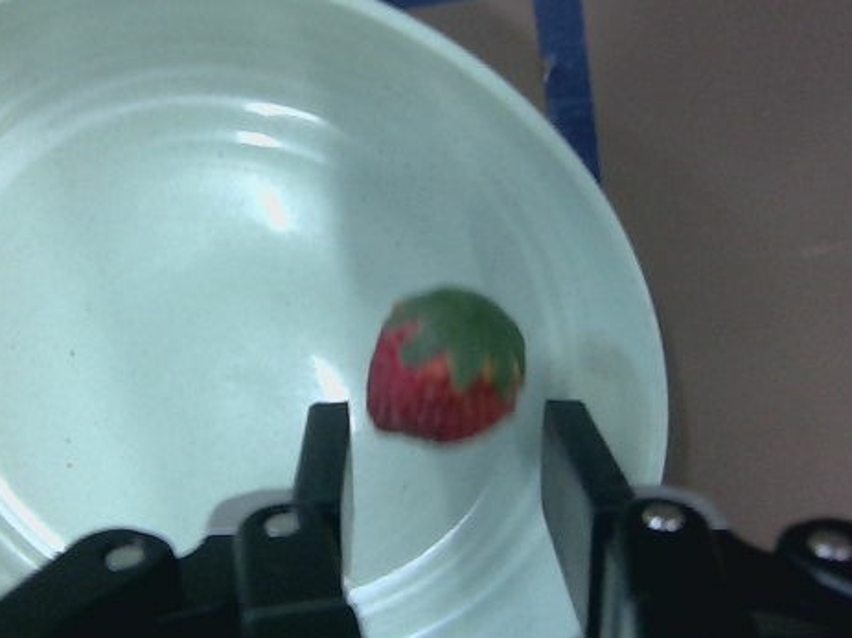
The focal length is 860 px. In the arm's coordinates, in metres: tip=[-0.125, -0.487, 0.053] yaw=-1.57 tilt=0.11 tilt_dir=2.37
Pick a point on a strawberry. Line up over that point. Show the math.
Strawberry: at (444, 379)
Going straight down, the gripper lands at: (453, 400)
Error right in the image ~ -0.002 m
Error up in the image ~ 0.005 m
Image right, in the arm's axes = (cos(yaw), sin(yaw)) = (cos(-1.57), sin(-1.57)) = (0.001, -1.000)
Image up, in the arm's axes = (-sin(yaw), cos(yaw)) = (1.000, 0.001)
Move = error right * image right + error up * image up = -0.002 * (0.001, -1.000) + 0.005 * (1.000, 0.001) = (0.005, 0.002) m
Goal = tip + move = (-0.125, -0.487) + (0.005, 0.002) = (-0.120, -0.485) m
Distance to move = sqrt(0.005**2 + 0.002**2) = 0.005 m
Lined up before moving (within 0.02 m)? 0.005 < 0.02, so yes
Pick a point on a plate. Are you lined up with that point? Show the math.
Plate: at (113, 221)
Going straight down, the gripper lands at: (453, 400)
Error right in the image ~ -0.080 m
Error up in the image ~ 0.033 m
Image right, in the arm's axes = (cos(yaw), sin(yaw)) = (cos(-1.57), sin(-1.57)) = (0.001, -1.000)
Image up, in the arm's axes = (-sin(yaw), cos(yaw)) = (1.000, 0.001)
Move = error right * image right + error up * image up = -0.080 * (0.001, -1.000) + 0.033 * (1.000, 0.001) = (0.033, 0.080) m
Goal = tip + move = (-0.125, -0.487) + (0.033, 0.080) = (-0.092, -0.407) m
Distance to move = sqrt(0.033**2 + 0.080**2) = 0.087 m
Lined up (within 0.02 m)? 0.087 >= 0.02, so no
